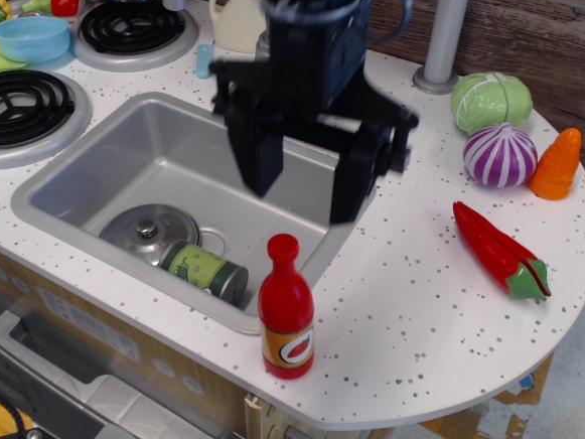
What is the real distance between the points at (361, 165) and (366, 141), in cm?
1.1
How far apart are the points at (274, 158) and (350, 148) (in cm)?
6.9
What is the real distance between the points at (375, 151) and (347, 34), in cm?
5.2
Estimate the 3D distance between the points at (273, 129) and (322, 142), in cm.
2.6
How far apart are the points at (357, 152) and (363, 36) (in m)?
0.054
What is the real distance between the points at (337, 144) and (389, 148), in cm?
2.4
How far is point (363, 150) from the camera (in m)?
0.268
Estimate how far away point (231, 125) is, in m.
0.295
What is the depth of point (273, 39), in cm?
25.4
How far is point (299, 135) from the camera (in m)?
0.290
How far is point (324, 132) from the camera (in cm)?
28.3
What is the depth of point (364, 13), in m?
0.268
